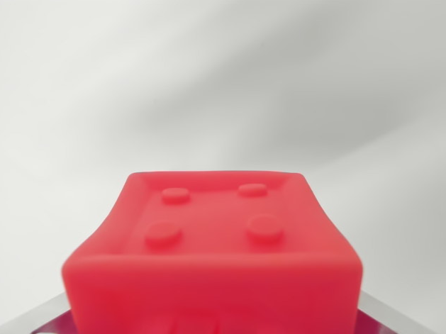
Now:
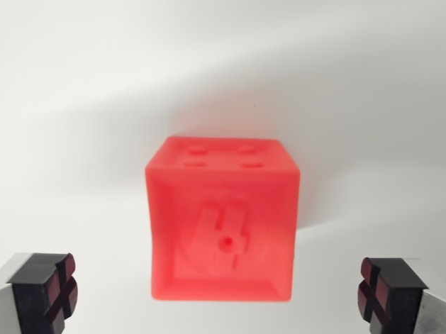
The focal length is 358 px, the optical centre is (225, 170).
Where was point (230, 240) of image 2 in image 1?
out of view
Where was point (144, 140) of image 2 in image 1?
out of view
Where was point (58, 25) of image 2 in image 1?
out of view
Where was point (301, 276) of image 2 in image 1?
out of view
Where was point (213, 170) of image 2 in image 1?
moved
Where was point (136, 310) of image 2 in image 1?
[341, 70]
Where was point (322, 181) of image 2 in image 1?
out of view
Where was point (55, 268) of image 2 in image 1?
on the gripper
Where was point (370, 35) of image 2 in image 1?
out of view
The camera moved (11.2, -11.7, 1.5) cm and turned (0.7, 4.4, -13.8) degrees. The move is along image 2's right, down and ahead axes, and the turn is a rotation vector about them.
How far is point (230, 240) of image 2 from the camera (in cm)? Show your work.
Match in image 1: out of view, so can't triangulate
Depth by eye ≈ 13.5 cm
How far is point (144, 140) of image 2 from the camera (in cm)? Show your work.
Match in image 1: out of view, so can't triangulate
Depth by eye ≈ 17.2 cm
